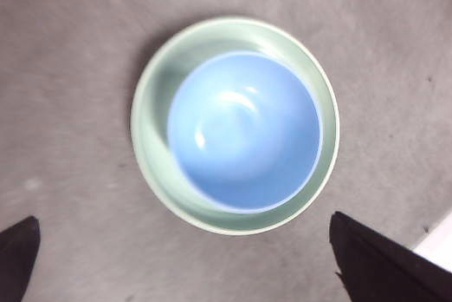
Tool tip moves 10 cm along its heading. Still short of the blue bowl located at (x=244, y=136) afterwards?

yep

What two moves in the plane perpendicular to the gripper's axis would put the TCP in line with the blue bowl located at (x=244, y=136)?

right 5.6 cm, then down 6.9 cm

